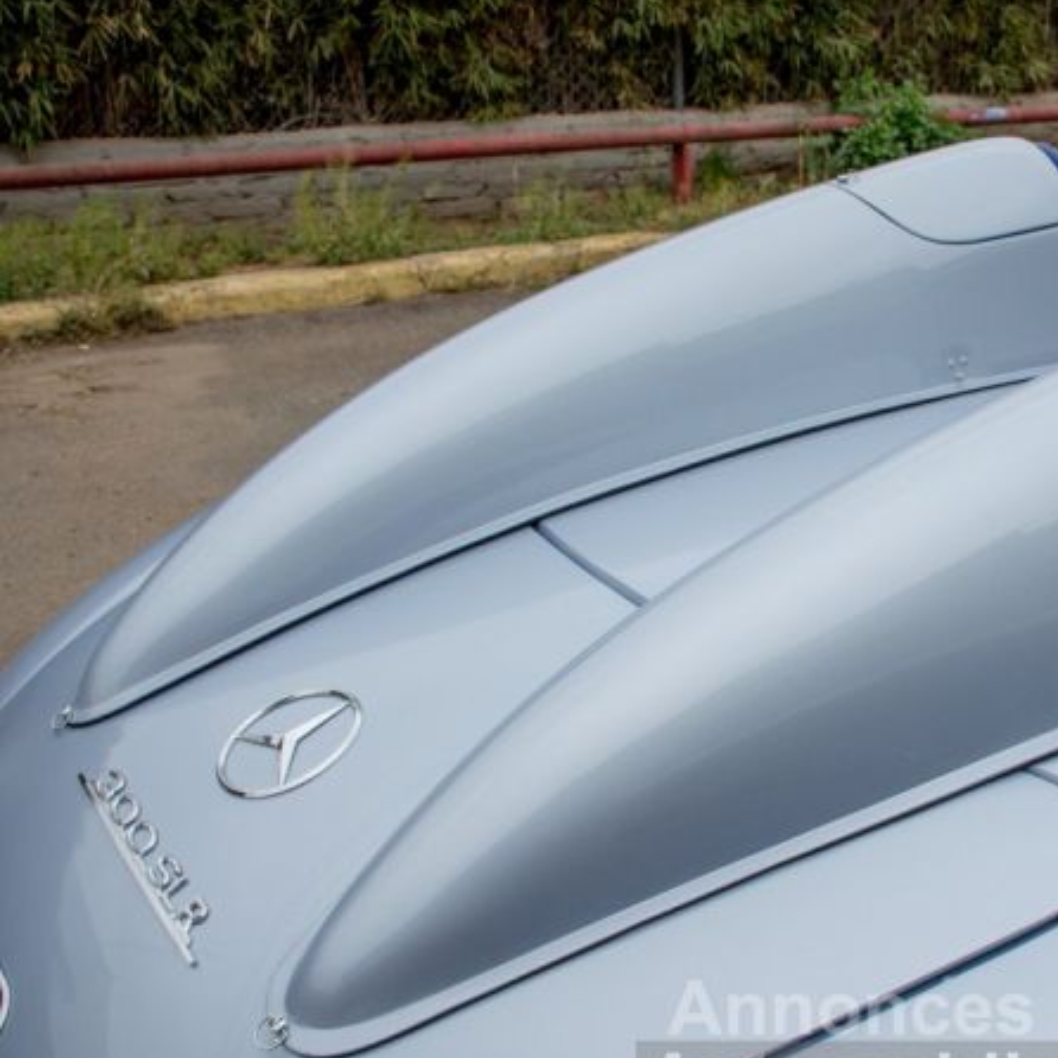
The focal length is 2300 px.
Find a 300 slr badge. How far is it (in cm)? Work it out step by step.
Location: (148, 859)
Opposite edges: (86, 774), (193, 966)
Size in pixels = √((193 - 86)² + (966 - 774)²) = 220 px
Physical size ≈ 18.3 cm
Distance = focal length × physical size / size in pixels = 2300 × 18.3 / 220 = 191.3 cm
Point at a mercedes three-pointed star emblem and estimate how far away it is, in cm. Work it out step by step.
Location: (288, 743)
Opposite edges: (221, 781), (359, 703)
Size in pixels = √((359 - 221)² + (781 - 703)²) = 159 px
Physical size ≈ 13.8 cm
Distance = focal length × physical size / size in pixels = 2300 × 13.8 / 159 = 199.6 cm
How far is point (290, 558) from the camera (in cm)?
222.4
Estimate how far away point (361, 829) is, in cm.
190.0
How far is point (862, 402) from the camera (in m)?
2.465
